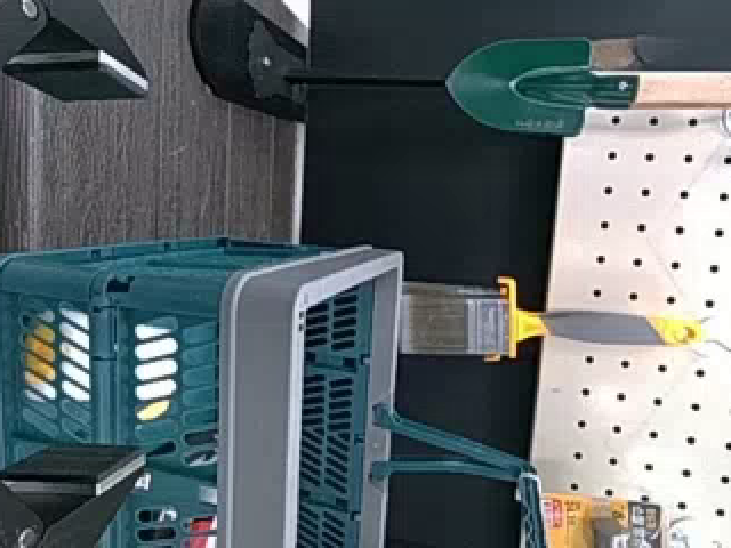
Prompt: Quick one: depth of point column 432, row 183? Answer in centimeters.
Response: It's roughly 48.7 cm from the lens.

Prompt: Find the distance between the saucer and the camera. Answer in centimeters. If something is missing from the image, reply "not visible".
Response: not visible

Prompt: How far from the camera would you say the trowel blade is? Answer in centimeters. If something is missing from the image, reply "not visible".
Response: 33.4 cm from the camera.

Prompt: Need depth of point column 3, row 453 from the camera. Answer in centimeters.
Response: Point column 3, row 453 sits about 22.8 cm away.

